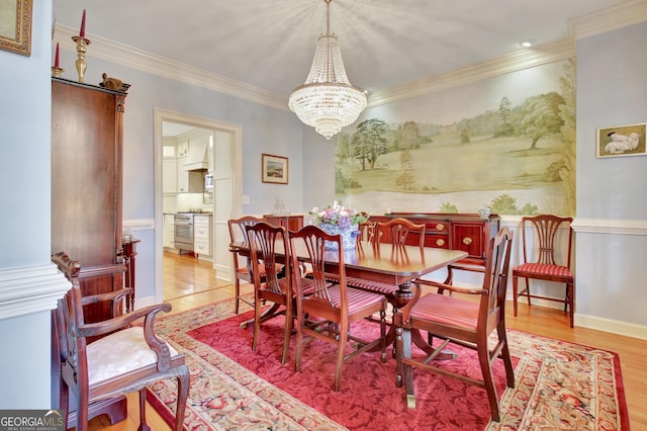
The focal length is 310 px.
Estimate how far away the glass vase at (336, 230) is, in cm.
259.0
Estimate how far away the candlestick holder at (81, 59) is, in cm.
171.6
